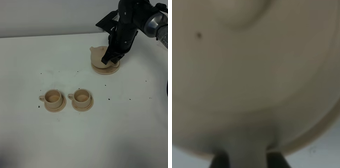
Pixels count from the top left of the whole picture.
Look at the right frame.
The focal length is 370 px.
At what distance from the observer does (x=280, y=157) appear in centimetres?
11.2

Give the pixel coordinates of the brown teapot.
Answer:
(220,53)

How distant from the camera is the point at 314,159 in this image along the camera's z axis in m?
0.181

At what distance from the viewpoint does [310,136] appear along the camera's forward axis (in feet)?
0.555

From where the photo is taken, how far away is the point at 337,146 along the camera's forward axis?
180 millimetres

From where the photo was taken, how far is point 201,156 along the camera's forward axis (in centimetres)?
17.6

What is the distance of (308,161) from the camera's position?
181mm
